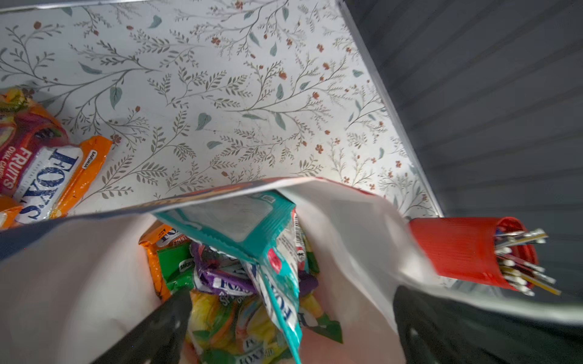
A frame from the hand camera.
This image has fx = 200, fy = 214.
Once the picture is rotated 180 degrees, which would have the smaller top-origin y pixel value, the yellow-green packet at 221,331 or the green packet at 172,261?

the yellow-green packet

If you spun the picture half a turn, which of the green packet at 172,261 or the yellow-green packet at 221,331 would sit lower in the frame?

the green packet

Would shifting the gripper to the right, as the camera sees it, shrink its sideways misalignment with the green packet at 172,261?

no

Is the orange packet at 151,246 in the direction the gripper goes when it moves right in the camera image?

no

